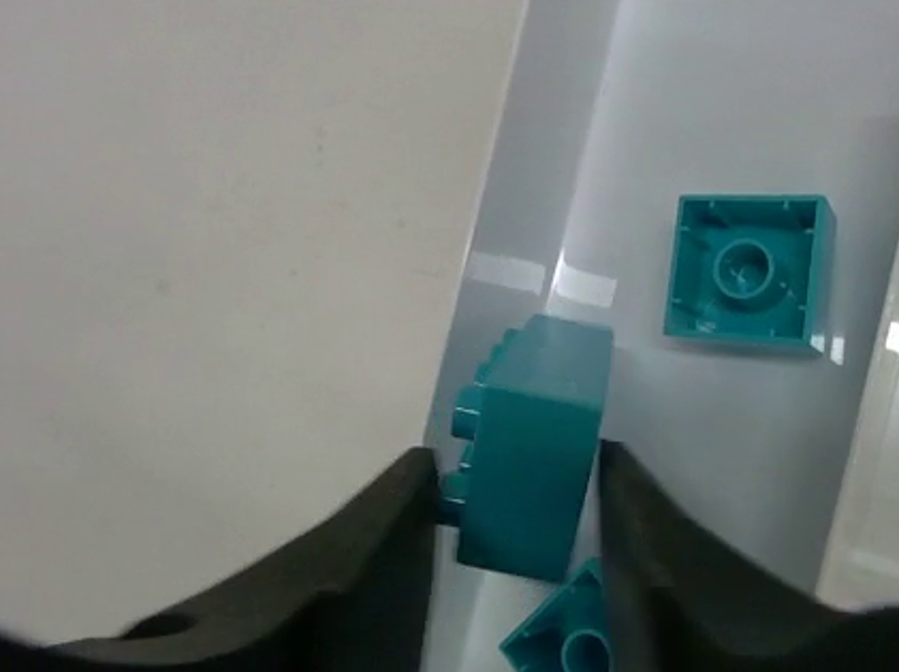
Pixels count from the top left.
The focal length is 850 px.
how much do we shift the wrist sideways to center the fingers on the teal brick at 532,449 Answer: 3 mm right
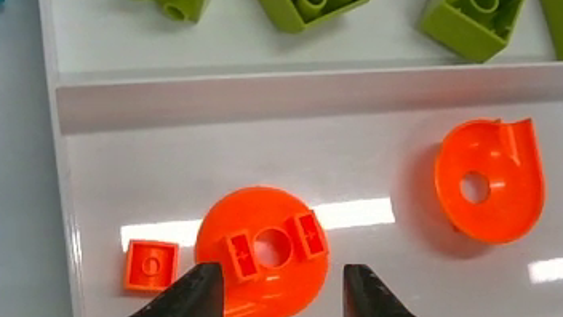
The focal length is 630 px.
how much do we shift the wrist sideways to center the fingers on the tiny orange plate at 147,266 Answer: 48 mm left
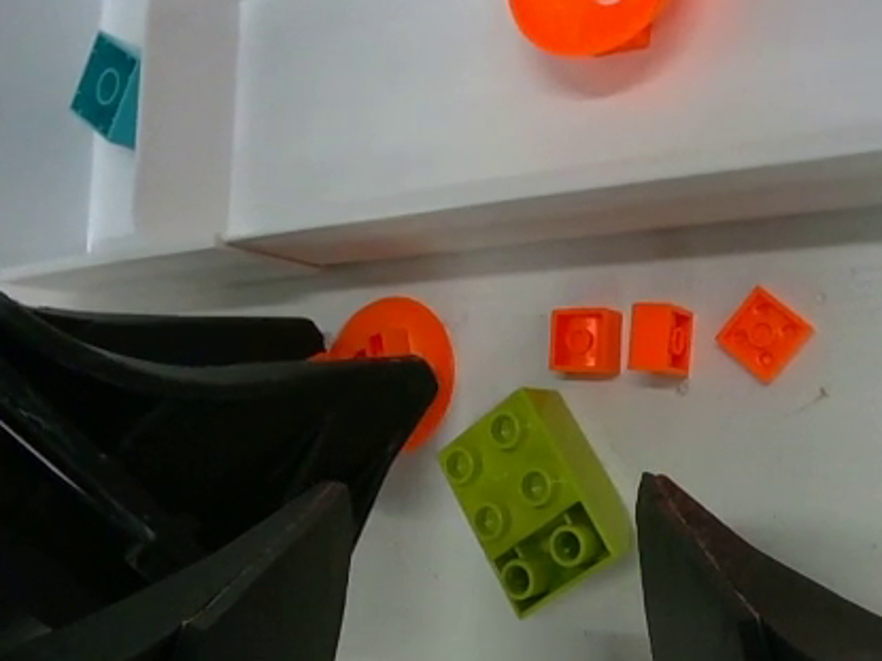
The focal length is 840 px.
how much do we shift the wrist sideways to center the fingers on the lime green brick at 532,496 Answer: 8 mm right
